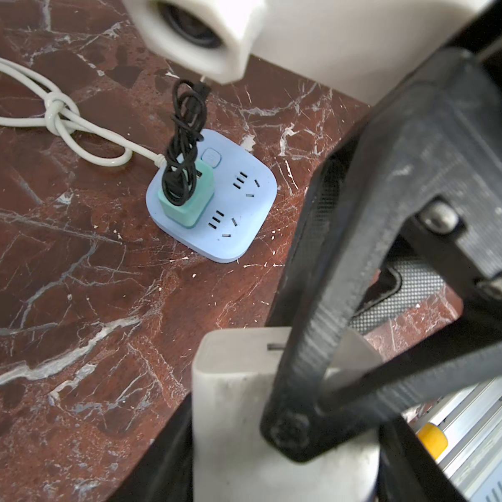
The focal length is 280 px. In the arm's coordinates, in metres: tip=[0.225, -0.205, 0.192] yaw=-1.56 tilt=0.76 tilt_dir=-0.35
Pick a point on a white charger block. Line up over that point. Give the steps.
White charger block: at (241, 471)
Spot straight below the gripper: (290, 409)
Gap right in the image ≈ -0.019 m
Gap up in the image ≈ -0.007 m
Image right, in the arm's axes = (cos(yaw), sin(yaw)) = (cos(-1.56), sin(-1.56)) = (0.011, -1.000)
Image up, in the arm's axes = (-sin(yaw), cos(yaw)) = (1.000, 0.011)
Move = gap right * image right + gap up * image up = -0.019 * (0.011, -1.000) + (-0.007) * (1.000, 0.011) = (-0.007, 0.019) m
Goal = tip + move = (0.225, -0.205) + (-0.007, 0.019) = (0.218, -0.186) m
Length of the move = sqrt((-0.007)^2 + 0.019^2) = 0.02025 m
Lined up before moving (within 0.02 m)? 0.02025 >= 0.02, so no
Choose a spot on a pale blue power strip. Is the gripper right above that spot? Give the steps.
Pale blue power strip: at (222, 234)
Spot straight below the gripper: (290, 409)
Gap right in the image ≈ -0.015 m
Gap up in the image ≈ 0.097 m
Image right, in the arm's axes = (cos(yaw), sin(yaw)) = (cos(-1.56), sin(-1.56)) = (0.011, -1.000)
Image up, in the arm's axes = (-sin(yaw), cos(yaw)) = (1.000, 0.011)
Move = gap right * image right + gap up * image up = -0.015 * (0.011, -1.000) + 0.097 * (1.000, 0.011) = (0.097, 0.016) m
Goal = tip + move = (0.225, -0.205) + (0.097, 0.016) = (0.322, -0.189) m
Length of the move = sqrt(0.097^2 + 0.016^2) = 0.098 m
Lined up (within 0.02 m)? 0.098 >= 0.02, so no
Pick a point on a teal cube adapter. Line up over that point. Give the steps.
Teal cube adapter: at (185, 213)
Spot straight below the gripper: (290, 409)
Gap right in the image ≈ -0.044 m
Gap up in the image ≈ 0.097 m
Image right, in the arm's axes = (cos(yaw), sin(yaw)) = (cos(-1.56), sin(-1.56)) = (0.011, -1.000)
Image up, in the arm's axes = (-sin(yaw), cos(yaw)) = (1.000, 0.011)
Move = gap right * image right + gap up * image up = -0.044 * (0.011, -1.000) + 0.097 * (1.000, 0.011) = (0.097, 0.045) m
Goal = tip + move = (0.225, -0.205) + (0.097, 0.045) = (0.322, -0.160) m
Length of the move = sqrt(0.097^2 + 0.045^2) = 0.107 m
Lined up before moving (within 0.02 m)? 0.107 >= 0.02, so no
